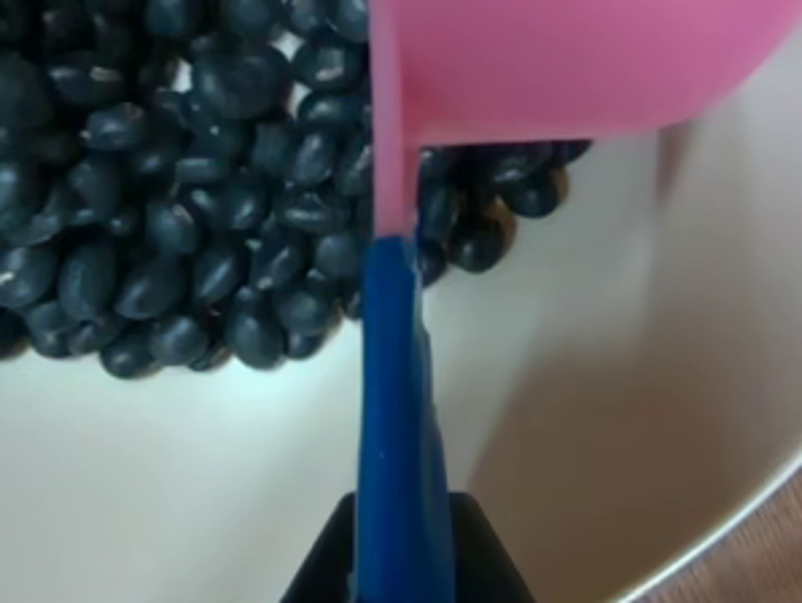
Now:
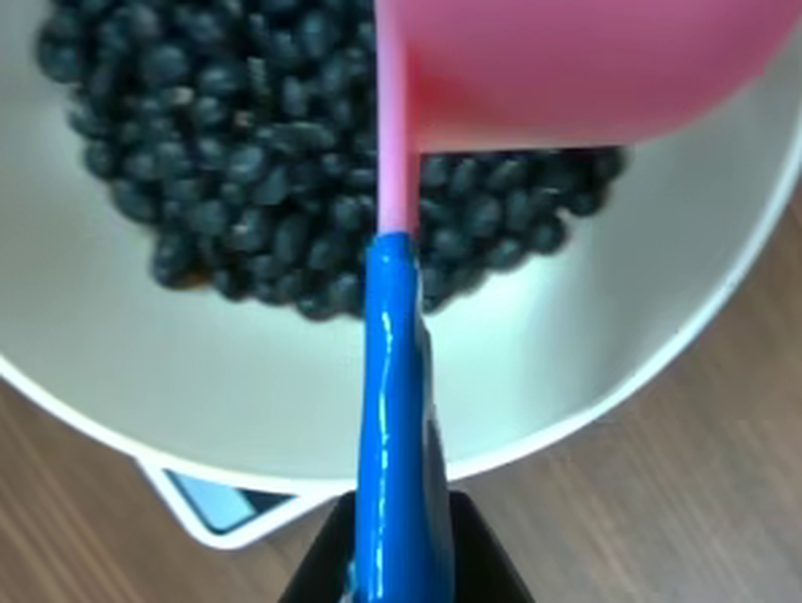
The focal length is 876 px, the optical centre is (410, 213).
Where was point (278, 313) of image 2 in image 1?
[72, 370]
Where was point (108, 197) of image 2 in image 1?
out of view
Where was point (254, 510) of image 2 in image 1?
hidden
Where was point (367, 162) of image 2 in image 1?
[203, 152]
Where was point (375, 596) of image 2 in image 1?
on the gripper
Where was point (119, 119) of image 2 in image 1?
out of view
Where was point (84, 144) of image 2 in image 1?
out of view
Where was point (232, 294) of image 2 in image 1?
out of view
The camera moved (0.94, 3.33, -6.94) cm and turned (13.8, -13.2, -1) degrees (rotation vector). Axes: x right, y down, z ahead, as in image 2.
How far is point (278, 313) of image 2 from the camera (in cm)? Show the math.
Same point in image 1: (72, 370)
Lens distortion: small
Corrected for the turn = (72, 370) rotated by (-13.8, 13.2, 1) degrees = (269, 581)
Parallax in y = 581 − 313 = 268 px
Pixels from centre = 581 − 213 = 368 px
Depth = (focal length × move down − pixels from centre × move ahead) ÷ parallax = (876 × 3.33 − 368 × (-6.94)) ÷ 268 = (2917.08 − (-2553.92)) ÷ 268 = 5471 ÷ 268 = 20.4 cm
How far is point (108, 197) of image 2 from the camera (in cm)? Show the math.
Same point in image 1: out of view, so can't triangulate
Estimated depth ≈ 20.0 cm
